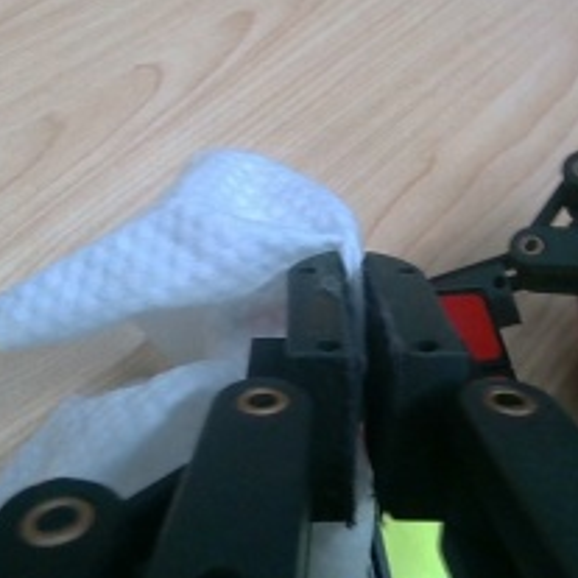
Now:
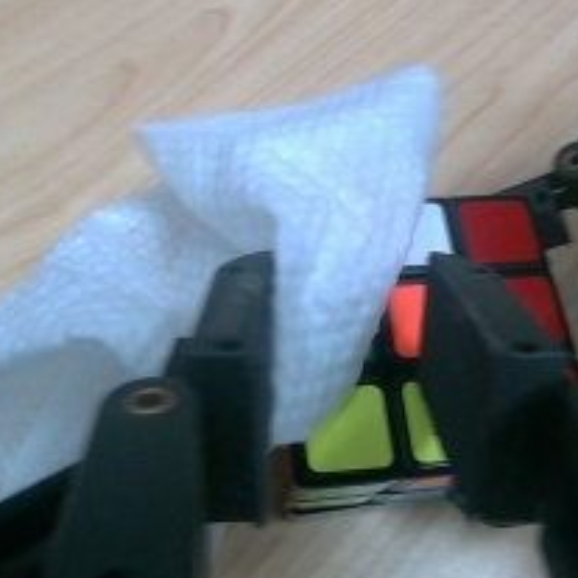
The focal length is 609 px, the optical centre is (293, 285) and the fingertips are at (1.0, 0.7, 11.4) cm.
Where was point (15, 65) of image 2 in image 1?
out of view
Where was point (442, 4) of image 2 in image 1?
[377, 71]
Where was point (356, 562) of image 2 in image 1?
out of view
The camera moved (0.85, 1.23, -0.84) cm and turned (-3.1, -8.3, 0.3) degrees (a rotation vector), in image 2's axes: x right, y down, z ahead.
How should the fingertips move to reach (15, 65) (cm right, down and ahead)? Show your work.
Same point in image 1: out of view, so can't triangulate
Depth by eye ≈ 20.8 cm
Right of the camera = (x - centre x) * depth / focal length = (15 - 293) * 20.8 / 609 = -9.5 cm
Down from the camera = (y - centre y) * depth / focal length = (65 - 285) * 20.8 / 609 = -7.5 cm
From the fingertips = (right, down, depth) - fingertips = (-9.5, -7.5, 20.8) - (1.0, 0.7, 11.4) = (-10.5, -8.2, 9.4) cm
Between the fingers? no
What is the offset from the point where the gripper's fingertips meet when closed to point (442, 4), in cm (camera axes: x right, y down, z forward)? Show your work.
Same point in image 1: (377, 71)
Lens distortion: small
With the camera's turn undone = (377, 71) rotated by (3.1, 8.3, -0.3) degrees = (471, 25)
Disparity in x = 471 - 442 = 29 px
Pixels from centre = 471 - 293 = 178 px
Depth = (focal length * move right - pixels from centre * move ahead) / disparity = (609 * 0.85 - 178 * (-0.84)) / 29 = (517.65 - (-149.52)) / 29 = 667.17 / 29 = 23.0 cm
Right of the camera = (x - centre x) * depth / focal length = (442 - 293) * 23.0 / 609 = 5.6 cm
Down from the camera = (y - centre y) * depth / focal length = (4 - 285) * 23.0 / 609 = -10.6 cm
From the fingertips = (right, down, depth) - fingertips = (5.6, -10.6, 23.0) - (1.0, 0.7, 11.4) = (4.6, -11.3, 11.6) cm
Between the fingers? no
